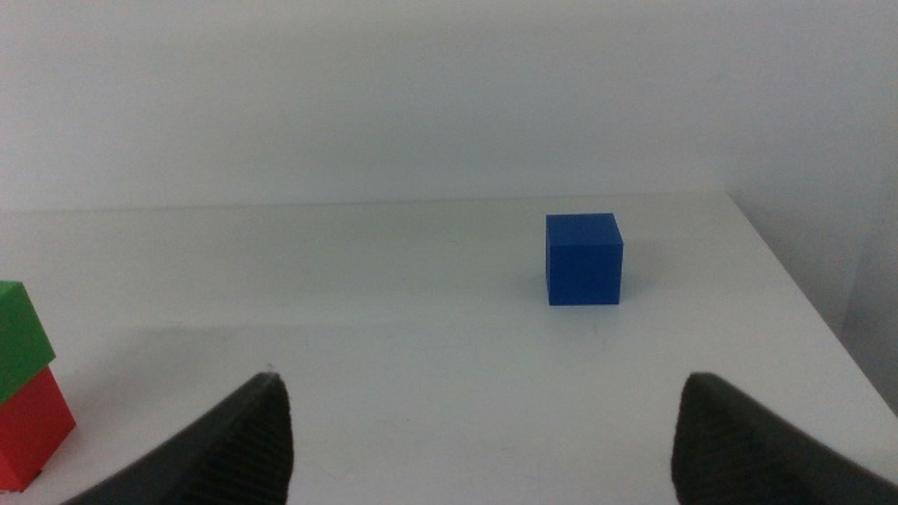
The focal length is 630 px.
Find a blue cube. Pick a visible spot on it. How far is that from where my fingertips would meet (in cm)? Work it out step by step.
Where the fingertips would meet: at (478, 426), depth ~ 11.9 cm
Blue cube: at (585, 258), depth ~ 43.4 cm
Ahead = object depth - fingertip depth = 43.4 - 11.9 = 31.5 cm
Right of the fingertips ~ 9.3 cm
Down from the fingertips ~ -3.0 cm
Total distance = sqrt(ahead**2 + right**2 + down**2) = sqrt(31.5**2 + 9.3**2 + (-3.0)**2) = 33.0 cm
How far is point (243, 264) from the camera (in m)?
0.551
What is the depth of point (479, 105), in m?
0.594
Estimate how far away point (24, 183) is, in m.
0.670
